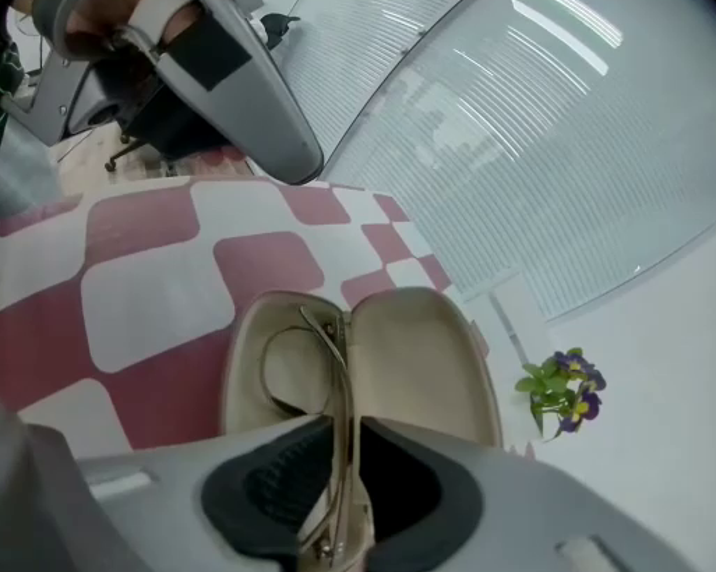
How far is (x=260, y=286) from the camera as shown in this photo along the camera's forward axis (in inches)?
5.78

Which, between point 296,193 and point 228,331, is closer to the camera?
point 228,331

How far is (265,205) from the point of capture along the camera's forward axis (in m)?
0.193

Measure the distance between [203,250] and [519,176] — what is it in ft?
2.669

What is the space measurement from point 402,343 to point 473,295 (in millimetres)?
627

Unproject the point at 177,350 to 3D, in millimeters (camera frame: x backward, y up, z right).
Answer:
(-93, -34, -103)

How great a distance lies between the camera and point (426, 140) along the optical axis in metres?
0.697

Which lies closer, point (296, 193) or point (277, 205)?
point (277, 205)

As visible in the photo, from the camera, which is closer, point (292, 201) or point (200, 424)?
point (200, 424)

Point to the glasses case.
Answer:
[423, 355]

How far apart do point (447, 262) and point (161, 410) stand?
847 mm

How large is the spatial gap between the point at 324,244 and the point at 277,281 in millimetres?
72

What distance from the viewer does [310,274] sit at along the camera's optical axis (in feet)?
0.597

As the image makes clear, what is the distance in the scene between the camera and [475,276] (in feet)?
2.374

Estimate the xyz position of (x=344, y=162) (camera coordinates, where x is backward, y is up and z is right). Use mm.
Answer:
(-928, 579, -60)

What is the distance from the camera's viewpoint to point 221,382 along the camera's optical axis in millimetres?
101

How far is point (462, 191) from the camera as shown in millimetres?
677

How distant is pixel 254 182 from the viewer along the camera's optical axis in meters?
0.201
